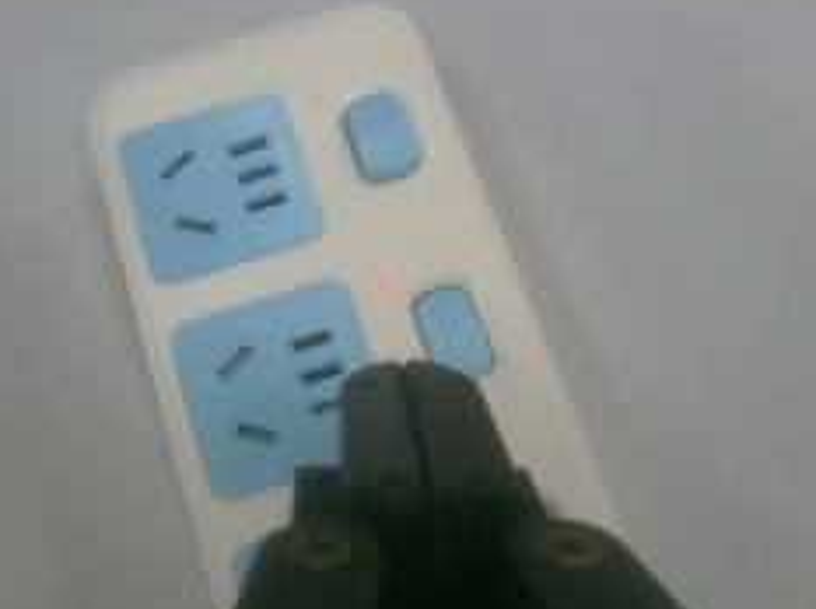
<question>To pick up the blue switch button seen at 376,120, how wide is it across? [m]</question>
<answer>0.013 metres</answer>
